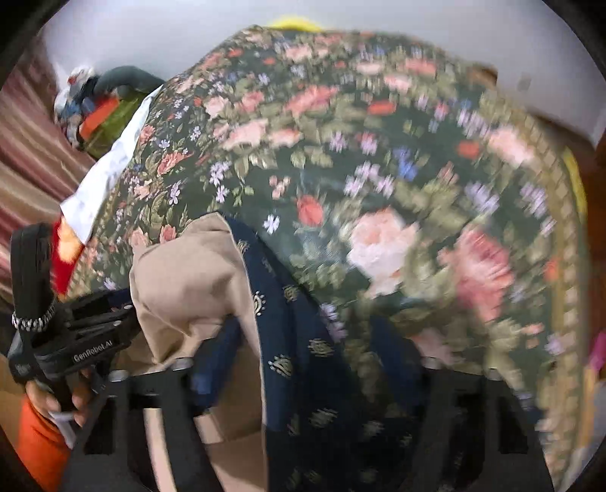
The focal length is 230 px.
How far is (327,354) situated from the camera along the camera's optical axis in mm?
103

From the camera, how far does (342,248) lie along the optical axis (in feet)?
0.454

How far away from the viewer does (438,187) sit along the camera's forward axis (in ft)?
0.453

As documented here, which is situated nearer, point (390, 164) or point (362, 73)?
point (390, 164)

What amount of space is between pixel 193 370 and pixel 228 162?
16.0cm

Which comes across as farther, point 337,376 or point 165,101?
point 165,101

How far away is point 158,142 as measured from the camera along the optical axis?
33.7 centimetres

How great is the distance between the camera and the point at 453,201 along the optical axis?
0.133m

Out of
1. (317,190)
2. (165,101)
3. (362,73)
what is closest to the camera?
(317,190)

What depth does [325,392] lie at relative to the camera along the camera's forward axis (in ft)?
0.309

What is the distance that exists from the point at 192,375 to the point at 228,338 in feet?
0.086

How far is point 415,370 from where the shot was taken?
0.070 m

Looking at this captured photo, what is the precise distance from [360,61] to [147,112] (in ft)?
1.741

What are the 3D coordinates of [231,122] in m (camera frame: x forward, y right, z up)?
(0.304, -0.114, 0.204)

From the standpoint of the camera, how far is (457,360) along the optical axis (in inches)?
3.99

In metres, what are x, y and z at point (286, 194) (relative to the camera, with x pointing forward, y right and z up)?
(0.151, -0.013, 0.040)

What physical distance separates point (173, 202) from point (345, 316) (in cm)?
18.6

